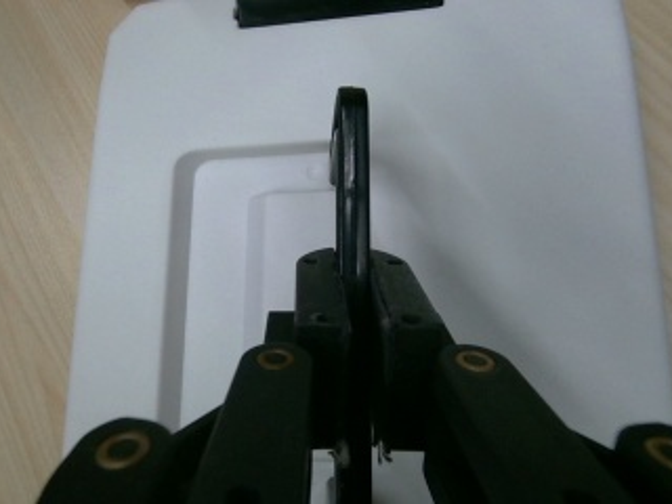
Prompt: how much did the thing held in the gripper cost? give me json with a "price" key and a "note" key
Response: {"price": null, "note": "can't tell the price from a photo"}

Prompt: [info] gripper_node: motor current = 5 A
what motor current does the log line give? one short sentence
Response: the log gives a motor current of 5 A.

Prompt: How much is the distance from the spot at <353, 158> to the spot at pixel <652, 38>?
Response: 5.6 inches

Prompt: I need to know which is nearer the camera, the spot at pixel <43, 76> or the spot at <353, 158>.
Response: The spot at <353, 158>

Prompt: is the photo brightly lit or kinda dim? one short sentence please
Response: it's kinda dim, with soft grey shading across the scene.

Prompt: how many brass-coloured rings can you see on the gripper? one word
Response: four

